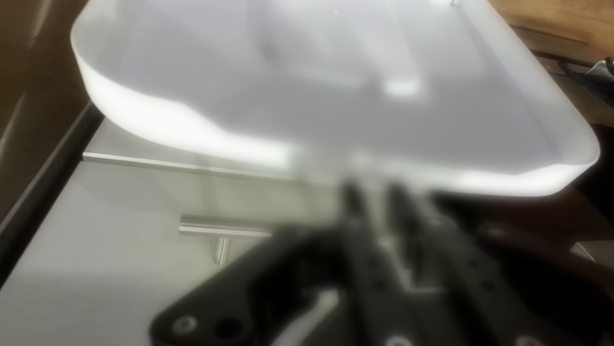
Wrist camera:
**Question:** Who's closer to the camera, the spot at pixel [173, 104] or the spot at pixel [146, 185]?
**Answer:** The spot at pixel [173, 104]

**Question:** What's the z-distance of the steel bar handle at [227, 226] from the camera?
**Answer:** 8.2 inches

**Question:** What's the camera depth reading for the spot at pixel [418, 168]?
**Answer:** 6.3 inches

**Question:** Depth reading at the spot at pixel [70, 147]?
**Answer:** 11.0 inches

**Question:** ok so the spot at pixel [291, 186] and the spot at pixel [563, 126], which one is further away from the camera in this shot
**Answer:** The spot at pixel [291, 186]

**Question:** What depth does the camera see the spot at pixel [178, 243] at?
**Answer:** 9.3 inches

